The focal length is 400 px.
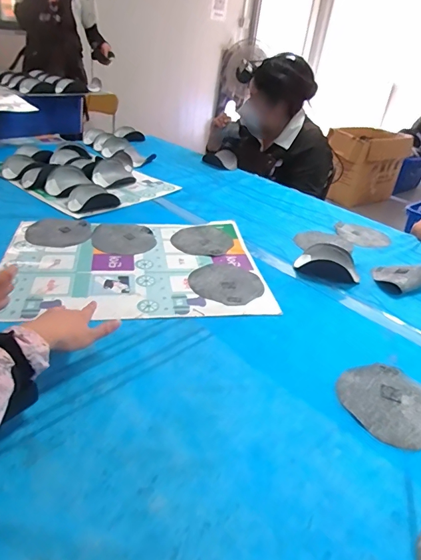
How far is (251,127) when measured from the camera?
5.180 feet

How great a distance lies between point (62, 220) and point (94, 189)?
0.470ft

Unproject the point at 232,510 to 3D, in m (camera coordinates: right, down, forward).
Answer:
(0.023, 0.246, 0.446)

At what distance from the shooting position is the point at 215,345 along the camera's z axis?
0.660 metres

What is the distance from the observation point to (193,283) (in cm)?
79.8

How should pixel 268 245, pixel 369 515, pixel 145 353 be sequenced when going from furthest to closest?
pixel 268 245
pixel 145 353
pixel 369 515

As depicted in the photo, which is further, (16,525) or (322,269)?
(322,269)

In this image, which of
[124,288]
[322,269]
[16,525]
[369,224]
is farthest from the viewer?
[369,224]

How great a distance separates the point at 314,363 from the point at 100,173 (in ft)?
3.006

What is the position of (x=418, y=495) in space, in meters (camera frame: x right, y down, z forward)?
(0.240, 0.248, 0.487)

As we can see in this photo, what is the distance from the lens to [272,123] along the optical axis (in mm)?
1533

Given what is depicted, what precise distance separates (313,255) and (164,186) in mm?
572

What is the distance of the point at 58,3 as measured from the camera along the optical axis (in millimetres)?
2276

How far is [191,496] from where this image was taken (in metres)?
0.452

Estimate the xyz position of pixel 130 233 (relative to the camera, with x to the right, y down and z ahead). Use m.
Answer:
(-0.194, -0.113, 0.962)

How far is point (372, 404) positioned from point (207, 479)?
263mm

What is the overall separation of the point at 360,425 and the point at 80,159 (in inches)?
47.69

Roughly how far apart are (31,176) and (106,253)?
0.517 meters

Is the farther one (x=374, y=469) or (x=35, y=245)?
(x=35, y=245)

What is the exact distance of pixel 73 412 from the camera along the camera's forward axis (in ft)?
1.723

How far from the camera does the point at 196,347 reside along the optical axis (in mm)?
650

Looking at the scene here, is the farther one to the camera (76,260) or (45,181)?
(45,181)

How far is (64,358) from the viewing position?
596mm
